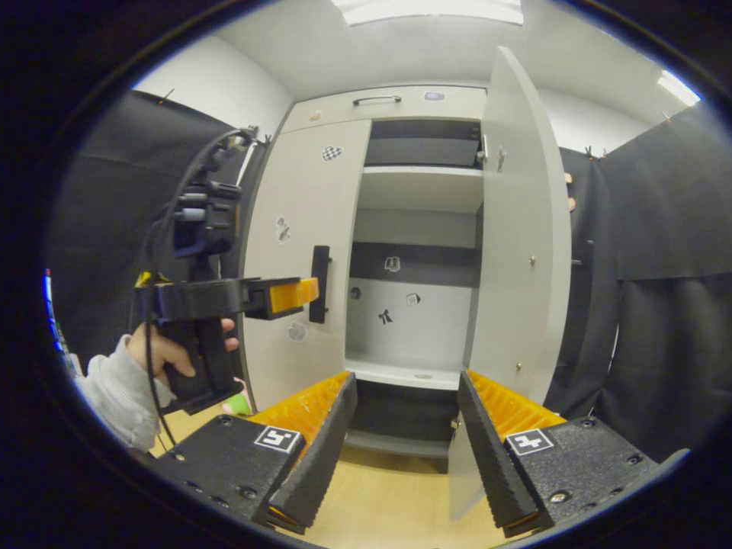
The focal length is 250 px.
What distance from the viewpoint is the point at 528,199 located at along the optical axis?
151 millimetres

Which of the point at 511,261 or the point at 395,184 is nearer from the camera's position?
the point at 511,261

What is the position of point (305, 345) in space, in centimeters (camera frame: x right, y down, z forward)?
(-12.1, 15.2, 44.7)

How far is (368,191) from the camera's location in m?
0.528

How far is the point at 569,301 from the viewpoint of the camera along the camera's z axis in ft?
2.339

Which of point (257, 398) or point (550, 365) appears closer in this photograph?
point (550, 365)

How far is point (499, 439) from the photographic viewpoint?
63 millimetres

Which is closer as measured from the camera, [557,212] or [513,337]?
[557,212]

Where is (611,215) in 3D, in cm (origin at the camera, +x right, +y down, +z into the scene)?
(108.0, -32.6, 64.2)

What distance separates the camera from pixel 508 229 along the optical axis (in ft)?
0.700

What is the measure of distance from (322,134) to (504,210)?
1.457ft

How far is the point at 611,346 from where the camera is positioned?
61.0 cm

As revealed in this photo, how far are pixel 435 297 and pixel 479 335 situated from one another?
31.4 centimetres

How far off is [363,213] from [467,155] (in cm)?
34.1

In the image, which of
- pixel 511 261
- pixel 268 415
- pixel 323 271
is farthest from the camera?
pixel 323 271

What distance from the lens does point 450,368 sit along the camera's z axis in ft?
1.632

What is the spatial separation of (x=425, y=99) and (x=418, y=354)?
73.0 cm

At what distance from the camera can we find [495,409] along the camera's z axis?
89 millimetres

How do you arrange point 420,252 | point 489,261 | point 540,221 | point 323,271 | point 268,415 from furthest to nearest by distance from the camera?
point 420,252 > point 323,271 > point 489,261 > point 540,221 > point 268,415

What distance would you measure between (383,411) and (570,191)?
3.887 ft

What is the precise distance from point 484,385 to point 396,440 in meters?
0.498

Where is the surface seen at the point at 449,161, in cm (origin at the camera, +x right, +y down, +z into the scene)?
(21.0, -34.9, 56.4)

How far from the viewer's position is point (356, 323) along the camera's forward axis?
687mm
